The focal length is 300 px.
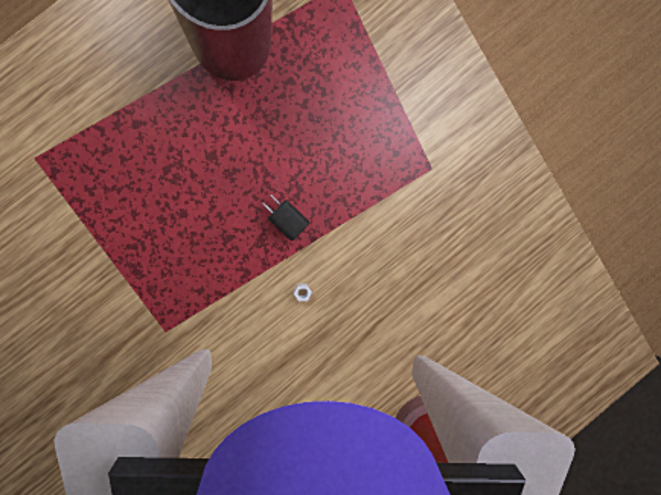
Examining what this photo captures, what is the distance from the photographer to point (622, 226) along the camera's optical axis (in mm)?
1391

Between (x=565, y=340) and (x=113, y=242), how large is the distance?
2.069ft

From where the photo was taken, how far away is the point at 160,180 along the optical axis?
32.1 centimetres

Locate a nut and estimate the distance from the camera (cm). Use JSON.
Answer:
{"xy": [305, 296], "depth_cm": 37.3}

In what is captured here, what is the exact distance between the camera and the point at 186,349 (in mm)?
356

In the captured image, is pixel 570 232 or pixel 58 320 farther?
pixel 570 232

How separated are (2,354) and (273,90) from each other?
43.0 centimetres

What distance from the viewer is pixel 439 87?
37.7cm

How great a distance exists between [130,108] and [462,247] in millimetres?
434

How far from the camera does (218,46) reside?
25.2cm

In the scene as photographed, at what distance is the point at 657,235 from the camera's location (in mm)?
1438

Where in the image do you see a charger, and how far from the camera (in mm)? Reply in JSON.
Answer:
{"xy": [288, 220], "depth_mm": 337}

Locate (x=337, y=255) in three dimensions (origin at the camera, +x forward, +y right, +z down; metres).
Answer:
(0.380, 0.006, 0.009)

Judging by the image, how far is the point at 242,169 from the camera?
0.339 m

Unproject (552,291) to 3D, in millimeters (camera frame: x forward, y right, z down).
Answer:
(458, 314, 63)

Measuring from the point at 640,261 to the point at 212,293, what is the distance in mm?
1854

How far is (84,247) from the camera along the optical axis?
314 millimetres

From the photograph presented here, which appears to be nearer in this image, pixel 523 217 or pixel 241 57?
pixel 241 57

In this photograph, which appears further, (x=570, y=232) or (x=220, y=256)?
(x=570, y=232)

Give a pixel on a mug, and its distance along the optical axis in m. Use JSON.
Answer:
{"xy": [221, 2], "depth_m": 0.306}
